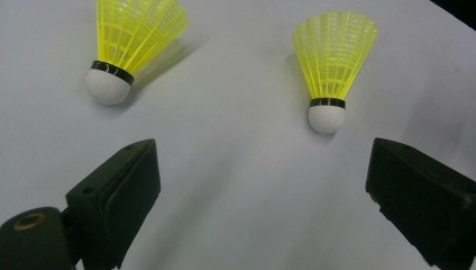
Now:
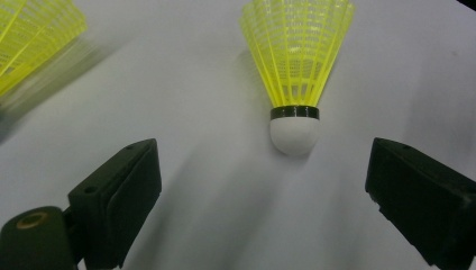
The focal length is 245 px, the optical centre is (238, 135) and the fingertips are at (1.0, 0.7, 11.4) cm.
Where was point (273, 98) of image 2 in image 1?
[313, 91]
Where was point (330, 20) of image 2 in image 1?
[360, 40]
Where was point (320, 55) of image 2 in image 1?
[350, 64]
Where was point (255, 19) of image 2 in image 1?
[306, 35]
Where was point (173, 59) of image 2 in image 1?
[238, 56]
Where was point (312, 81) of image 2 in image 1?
[343, 82]
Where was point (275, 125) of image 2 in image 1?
[312, 111]
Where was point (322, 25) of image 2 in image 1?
[354, 43]
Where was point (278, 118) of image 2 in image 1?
[316, 106]
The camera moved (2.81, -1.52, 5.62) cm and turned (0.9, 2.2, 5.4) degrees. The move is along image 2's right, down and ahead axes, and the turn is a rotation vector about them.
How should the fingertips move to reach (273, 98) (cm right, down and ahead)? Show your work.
In image 1: (313, 91)
Lens distortion: small
With the camera's turn undone = (313, 91) rotated by (-0.9, -2.2, -5.4) degrees = (298, 89)
Disparity in x = 298 - 273 = 25 px
Pixels from centre = 298 - 238 = 60 px
Depth = (focal length * move right - pixels from centre * move ahead) / disparity = (245 * 2.81 - 60 * 5.62) / 25 = (688.45 - 337.2) / 25 = 351.25 / 25 = 14.1 cm
Right of the camera = (x - centre x) * depth / focal length = (273 - 238) * 14.1 / 245 = 2.0 cm
Down from the camera = (y - centre y) * depth / focal length = (98 - 135) * 14.1 / 245 = -2.1 cm
Offset = (right, down, depth) - fingertips = (2.0, -2.1, 14.1) - (1.0, 0.7, 11.4) = (1.0, -2.8, 2.7) cm
Between the fingers? no
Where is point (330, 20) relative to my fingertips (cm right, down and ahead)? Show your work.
In image 1: (360, 40)
Lens distortion: small
With the camera's turn undone = (360, 40) rotated by (-0.9, -2.2, -5.4) degrees = (339, 36)
Disparity in y = 36 - 20 = 16 px
Pixels from centre = 36 - 135 = -99 px
Depth = (focal length * move down - pixels from centre * move ahead) / disparity = (245 * (-1.52) - (-99) * 5.62) / 16 = (-372.4 - (-556.38)) / 16 = 183.98 / 16 = 11.5 cm
Right of the camera = (x - centre x) * depth / focal length = (330 - 238) * 11.5 / 245 = 4.3 cm
Down from the camera = (y - centre y) * depth / focal length = (20 - 135) * 11.5 / 245 = -5.4 cm
Offset = (right, down, depth) - fingertips = (4.3, -5.4, 11.5) - (1.0, 0.7, 11.4) = (3.3, -6.1, 0.1) cm
Between the fingers? no
